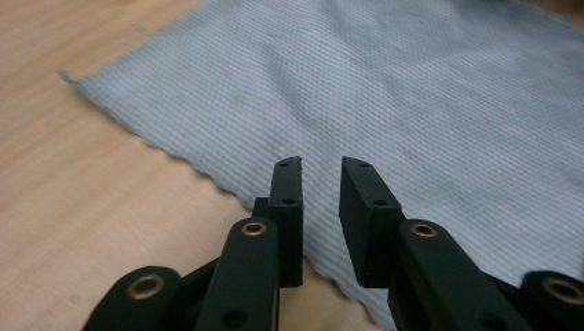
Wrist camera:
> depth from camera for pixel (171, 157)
About 14 cm
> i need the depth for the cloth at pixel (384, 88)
About 18 cm
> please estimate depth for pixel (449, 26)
About 22 cm
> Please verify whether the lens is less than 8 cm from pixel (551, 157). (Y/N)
N
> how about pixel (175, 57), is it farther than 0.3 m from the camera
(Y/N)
N
